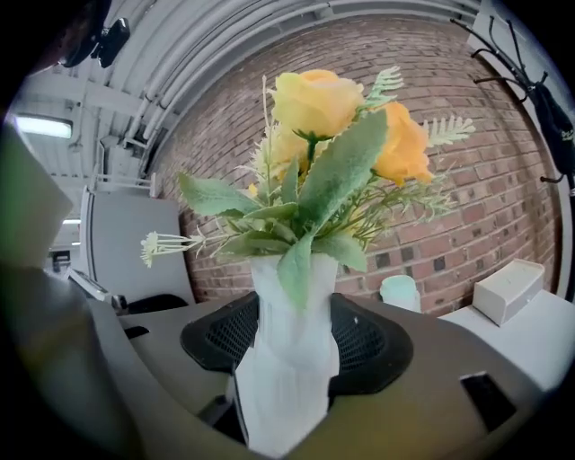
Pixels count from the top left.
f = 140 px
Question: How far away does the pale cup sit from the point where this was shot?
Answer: 24.9 cm

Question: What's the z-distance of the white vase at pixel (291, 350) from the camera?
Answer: 7.8 cm

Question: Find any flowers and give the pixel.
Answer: (331, 132)

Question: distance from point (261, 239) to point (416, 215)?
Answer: 44.0 cm

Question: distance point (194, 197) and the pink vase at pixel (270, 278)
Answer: This photo doesn't show any pink vase.

